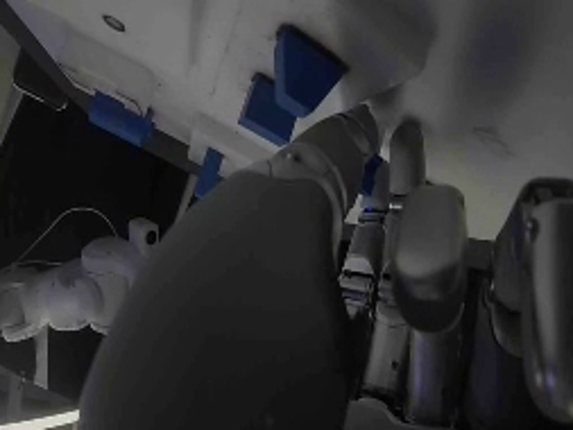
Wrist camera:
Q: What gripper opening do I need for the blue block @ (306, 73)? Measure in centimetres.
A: 1.8
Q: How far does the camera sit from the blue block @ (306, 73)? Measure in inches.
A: 3.5
